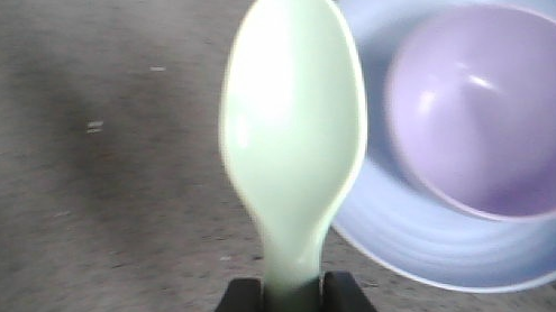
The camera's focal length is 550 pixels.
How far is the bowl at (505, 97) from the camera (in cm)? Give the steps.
Real size ≈ 12.9 cm
Opposite edges: (505, 6), (505, 219)
Apparent size = 219 - 6 = 213 px
Distance from the camera = focal length * real size / apparent size = 550 * 12.9 / 213 = 33.3 cm
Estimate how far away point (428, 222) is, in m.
0.32
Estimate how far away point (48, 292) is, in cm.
32.1
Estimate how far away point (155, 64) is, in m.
0.37
